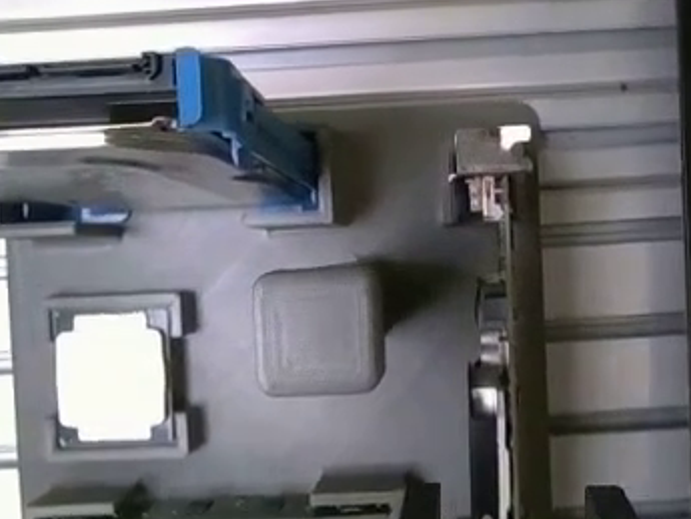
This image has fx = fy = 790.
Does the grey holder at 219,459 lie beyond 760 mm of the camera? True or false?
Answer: False
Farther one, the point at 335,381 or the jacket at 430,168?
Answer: No jacket in view
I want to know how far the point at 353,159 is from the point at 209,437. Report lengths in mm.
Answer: 128 mm
